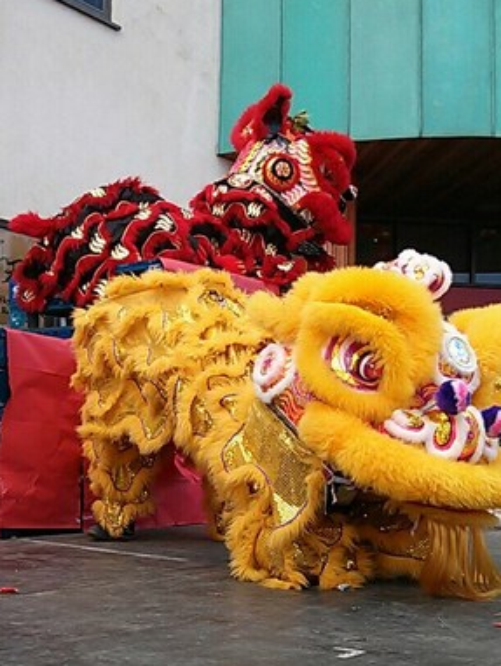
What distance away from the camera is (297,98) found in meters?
9.00

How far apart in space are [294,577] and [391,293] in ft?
3.36

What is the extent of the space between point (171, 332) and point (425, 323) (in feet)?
4.25

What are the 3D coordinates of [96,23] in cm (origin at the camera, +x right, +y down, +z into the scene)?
(-125, -251, 808)

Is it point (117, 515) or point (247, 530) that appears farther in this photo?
point (117, 515)

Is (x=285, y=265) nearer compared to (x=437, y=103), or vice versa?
(x=285, y=265)

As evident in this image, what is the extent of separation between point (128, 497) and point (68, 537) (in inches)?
15.8

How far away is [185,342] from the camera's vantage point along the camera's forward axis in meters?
3.96

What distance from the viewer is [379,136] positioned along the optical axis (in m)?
8.85

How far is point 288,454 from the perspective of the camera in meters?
3.32

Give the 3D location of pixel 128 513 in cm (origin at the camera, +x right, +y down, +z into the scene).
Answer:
(-59, 87, 462)

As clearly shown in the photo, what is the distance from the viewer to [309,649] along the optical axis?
230cm

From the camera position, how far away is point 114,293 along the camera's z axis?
4.39m

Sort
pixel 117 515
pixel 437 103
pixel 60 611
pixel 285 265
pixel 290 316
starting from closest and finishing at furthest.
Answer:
pixel 60 611
pixel 290 316
pixel 117 515
pixel 285 265
pixel 437 103

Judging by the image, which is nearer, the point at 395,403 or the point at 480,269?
the point at 395,403

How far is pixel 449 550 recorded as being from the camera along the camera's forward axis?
3204mm

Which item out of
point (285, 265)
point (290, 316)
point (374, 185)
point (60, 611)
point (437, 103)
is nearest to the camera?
point (60, 611)

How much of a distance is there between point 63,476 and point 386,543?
6.71ft

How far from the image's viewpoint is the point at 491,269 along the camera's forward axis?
39.1 ft

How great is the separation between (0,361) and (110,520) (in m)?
0.95

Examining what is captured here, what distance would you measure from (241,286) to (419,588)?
215 cm

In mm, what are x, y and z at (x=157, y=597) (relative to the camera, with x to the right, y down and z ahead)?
(-291, 833, 3023)

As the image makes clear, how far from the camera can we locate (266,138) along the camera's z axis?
19.8ft
